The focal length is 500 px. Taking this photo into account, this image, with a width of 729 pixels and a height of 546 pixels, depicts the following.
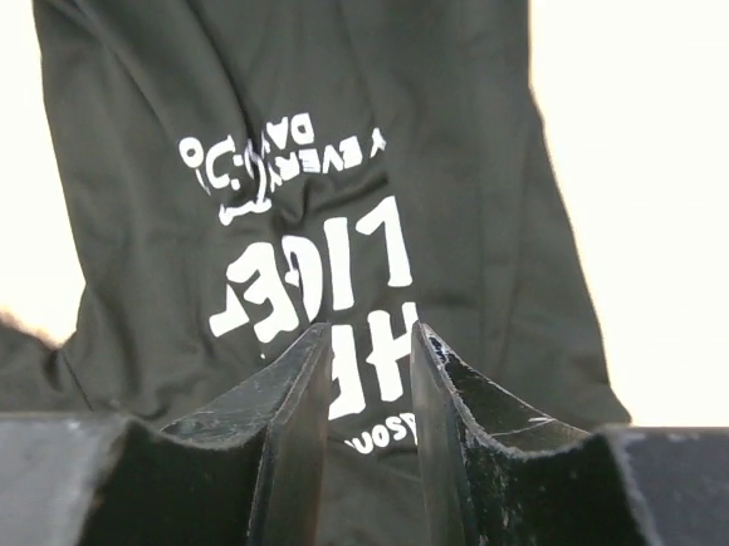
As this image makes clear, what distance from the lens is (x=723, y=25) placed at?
0.725 ft

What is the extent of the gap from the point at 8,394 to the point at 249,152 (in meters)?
0.200

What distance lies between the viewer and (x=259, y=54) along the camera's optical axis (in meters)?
0.260

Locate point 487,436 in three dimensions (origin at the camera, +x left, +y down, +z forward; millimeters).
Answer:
(-17, 23, 68)

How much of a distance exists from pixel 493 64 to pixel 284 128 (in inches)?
4.30

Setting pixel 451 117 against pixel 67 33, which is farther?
pixel 67 33

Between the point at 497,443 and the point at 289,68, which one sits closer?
the point at 497,443

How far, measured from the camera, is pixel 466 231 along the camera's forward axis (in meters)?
0.239

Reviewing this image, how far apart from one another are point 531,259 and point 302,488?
17.4 centimetres

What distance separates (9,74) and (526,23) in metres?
0.296

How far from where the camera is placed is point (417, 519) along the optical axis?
0.244 meters

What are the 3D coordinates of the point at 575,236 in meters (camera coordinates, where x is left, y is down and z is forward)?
(-0.102, -0.018, 0.237)

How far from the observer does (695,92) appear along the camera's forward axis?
22.4 cm

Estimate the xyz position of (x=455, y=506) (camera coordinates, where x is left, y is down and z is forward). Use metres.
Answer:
(-0.014, 0.036, 0.074)

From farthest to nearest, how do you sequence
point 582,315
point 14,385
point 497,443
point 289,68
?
point 14,385, point 289,68, point 582,315, point 497,443

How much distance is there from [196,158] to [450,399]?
0.723 feet

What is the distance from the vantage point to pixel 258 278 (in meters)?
0.245

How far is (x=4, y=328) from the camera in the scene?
29.3cm

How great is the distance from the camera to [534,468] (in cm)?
4.3

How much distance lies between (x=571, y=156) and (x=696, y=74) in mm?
66

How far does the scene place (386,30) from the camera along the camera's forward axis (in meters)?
0.243

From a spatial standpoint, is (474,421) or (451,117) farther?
(451,117)

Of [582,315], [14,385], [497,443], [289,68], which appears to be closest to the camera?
[497,443]
